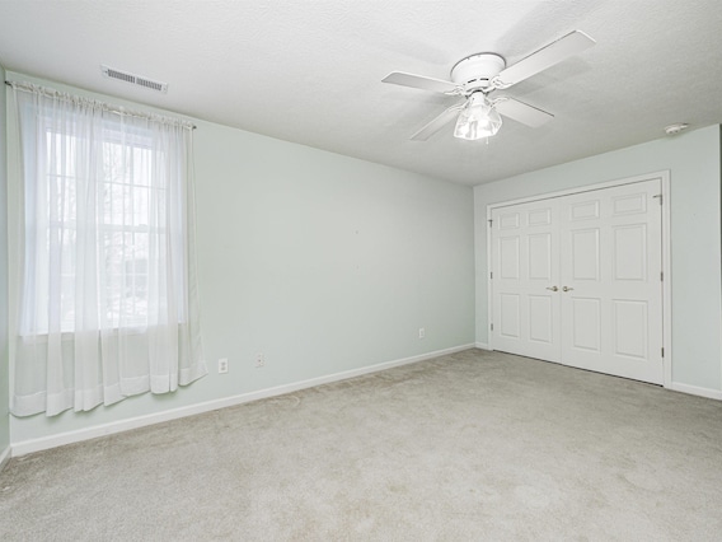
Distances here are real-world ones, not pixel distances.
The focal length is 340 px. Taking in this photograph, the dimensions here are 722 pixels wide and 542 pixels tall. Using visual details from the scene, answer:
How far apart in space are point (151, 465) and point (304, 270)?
1.94 metres

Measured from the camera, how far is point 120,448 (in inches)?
88.4

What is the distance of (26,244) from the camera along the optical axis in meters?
2.15

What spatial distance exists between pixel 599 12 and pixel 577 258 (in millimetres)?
2914

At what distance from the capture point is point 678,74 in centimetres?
220

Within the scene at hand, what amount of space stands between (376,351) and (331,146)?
2.32m

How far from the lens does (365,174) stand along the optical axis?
3.90m

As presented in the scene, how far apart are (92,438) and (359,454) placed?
6.14ft

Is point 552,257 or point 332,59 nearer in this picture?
point 332,59

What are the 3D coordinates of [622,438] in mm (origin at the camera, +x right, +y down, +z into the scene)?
(1790, 1146, 2331)

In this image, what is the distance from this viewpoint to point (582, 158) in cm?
387

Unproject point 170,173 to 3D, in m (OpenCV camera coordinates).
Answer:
(-1.47, -0.75, 2.64)

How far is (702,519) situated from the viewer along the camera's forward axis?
1.58 metres

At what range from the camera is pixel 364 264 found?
3.89 metres

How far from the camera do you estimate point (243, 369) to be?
120 inches

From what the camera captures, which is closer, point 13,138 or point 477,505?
point 477,505

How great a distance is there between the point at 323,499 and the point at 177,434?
132cm

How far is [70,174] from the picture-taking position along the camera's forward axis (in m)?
2.27

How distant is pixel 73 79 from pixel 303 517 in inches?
118

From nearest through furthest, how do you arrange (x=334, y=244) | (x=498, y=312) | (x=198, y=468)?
(x=198, y=468), (x=334, y=244), (x=498, y=312)

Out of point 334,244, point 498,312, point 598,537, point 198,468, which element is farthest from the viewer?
point 498,312

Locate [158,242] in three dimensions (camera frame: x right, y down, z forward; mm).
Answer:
(-1526, -215, 2563)

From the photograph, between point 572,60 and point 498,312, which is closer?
point 572,60
